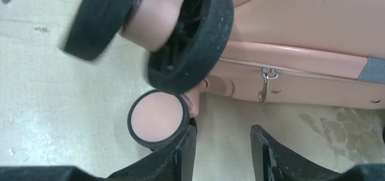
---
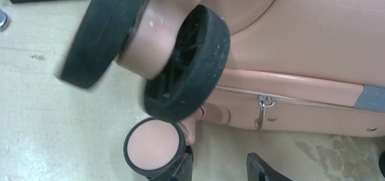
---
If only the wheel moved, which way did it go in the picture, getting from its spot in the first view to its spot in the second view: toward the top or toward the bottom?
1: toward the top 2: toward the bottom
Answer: 2: toward the bottom
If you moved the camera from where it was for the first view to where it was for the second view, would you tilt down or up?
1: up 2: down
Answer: 1: up
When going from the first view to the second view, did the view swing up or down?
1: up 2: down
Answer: 1: up
